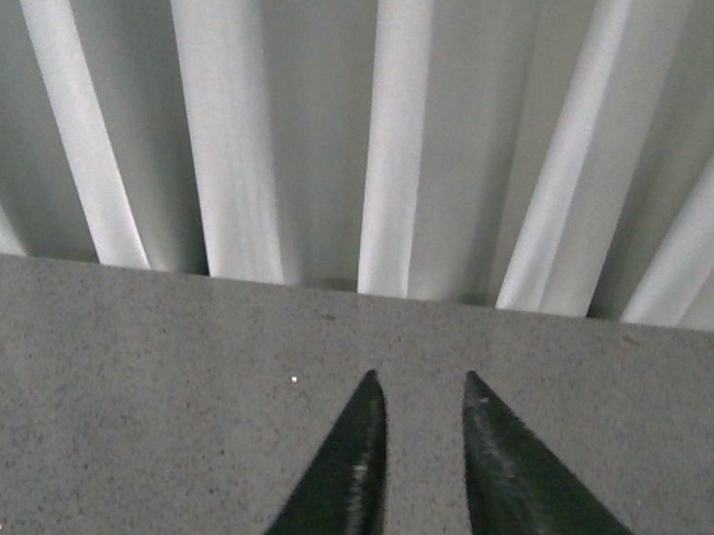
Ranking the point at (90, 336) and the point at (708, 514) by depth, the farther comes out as the point at (90, 336).
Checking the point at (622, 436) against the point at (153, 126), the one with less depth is the point at (622, 436).
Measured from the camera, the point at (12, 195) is 601mm away.
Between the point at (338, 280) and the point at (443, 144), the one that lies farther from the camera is the point at (338, 280).
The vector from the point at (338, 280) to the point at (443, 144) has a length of 196mm.
